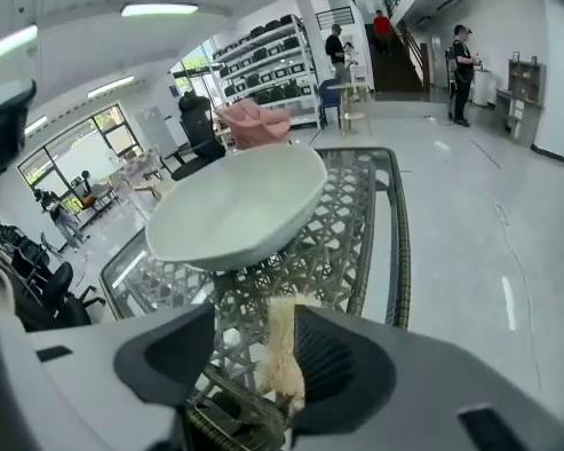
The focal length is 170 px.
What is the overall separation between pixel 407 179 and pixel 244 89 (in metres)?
3.390

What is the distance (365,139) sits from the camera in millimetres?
2171

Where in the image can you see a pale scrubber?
(282, 358)

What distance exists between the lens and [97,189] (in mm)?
2633

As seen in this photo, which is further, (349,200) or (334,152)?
(334,152)

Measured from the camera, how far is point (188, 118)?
1.517 m

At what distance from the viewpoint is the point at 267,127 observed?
1647 mm

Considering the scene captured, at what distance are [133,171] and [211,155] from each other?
1.432m

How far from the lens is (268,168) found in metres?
0.381

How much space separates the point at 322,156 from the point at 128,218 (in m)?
3.432

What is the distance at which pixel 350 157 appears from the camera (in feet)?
1.432

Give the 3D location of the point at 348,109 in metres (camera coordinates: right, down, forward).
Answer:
(1.049, -1.731, 2.284)

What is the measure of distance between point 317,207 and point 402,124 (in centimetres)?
326.8

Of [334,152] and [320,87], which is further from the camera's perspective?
[320,87]

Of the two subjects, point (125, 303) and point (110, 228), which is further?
point (110, 228)

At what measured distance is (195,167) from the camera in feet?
4.839

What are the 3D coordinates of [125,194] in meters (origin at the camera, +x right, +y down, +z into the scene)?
(-2.644, -0.534, 2.206)

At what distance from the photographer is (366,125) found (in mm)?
2604
